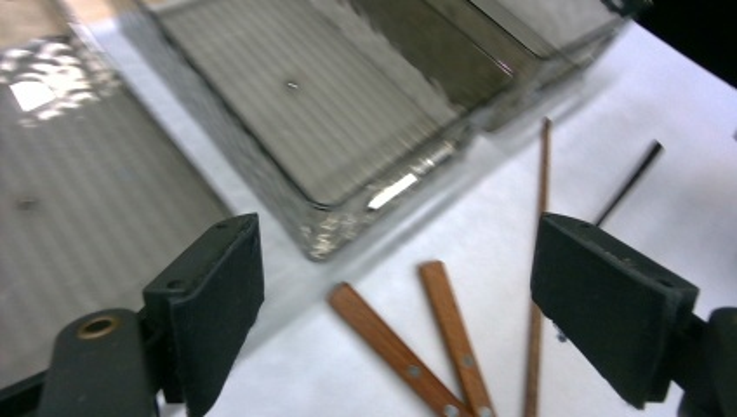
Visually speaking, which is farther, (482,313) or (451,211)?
(451,211)

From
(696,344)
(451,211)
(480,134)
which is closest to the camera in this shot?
(696,344)

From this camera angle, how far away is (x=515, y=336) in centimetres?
23.1

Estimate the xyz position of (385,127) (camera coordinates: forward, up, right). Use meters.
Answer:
(0.292, 0.063, 0.013)

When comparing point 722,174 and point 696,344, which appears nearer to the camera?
point 696,344

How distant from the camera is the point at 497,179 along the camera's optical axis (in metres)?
0.287

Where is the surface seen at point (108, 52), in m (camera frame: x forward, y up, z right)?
(0.281, 0.117, -0.195)

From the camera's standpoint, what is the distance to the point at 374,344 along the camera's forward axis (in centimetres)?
20.7

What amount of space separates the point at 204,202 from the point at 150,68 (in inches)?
4.90

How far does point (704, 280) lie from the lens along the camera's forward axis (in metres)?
0.274

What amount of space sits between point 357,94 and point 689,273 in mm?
283

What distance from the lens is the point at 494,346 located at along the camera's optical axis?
22.6 centimetres

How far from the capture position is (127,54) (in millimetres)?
283

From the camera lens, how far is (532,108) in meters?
0.317

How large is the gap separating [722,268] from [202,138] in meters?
0.393

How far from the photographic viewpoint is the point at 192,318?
0.064 metres

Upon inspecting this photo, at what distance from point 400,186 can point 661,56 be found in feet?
1.220

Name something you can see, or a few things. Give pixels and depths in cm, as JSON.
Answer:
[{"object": "chopstick", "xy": [544, 172], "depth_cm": 29.6}]
